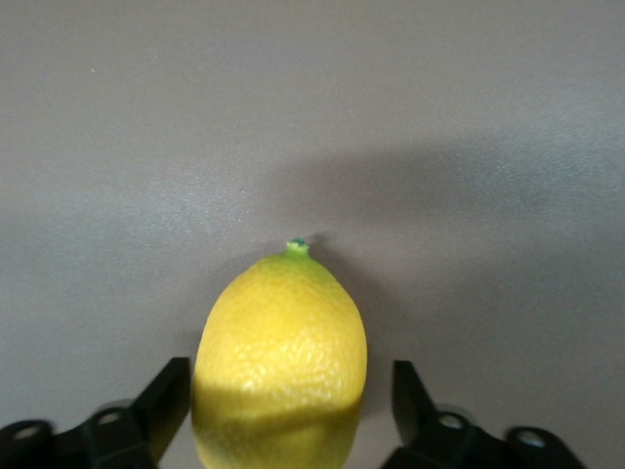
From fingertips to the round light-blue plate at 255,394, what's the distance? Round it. I don't see a round light-blue plate.
Where in the image can you see the lemon? 282,351
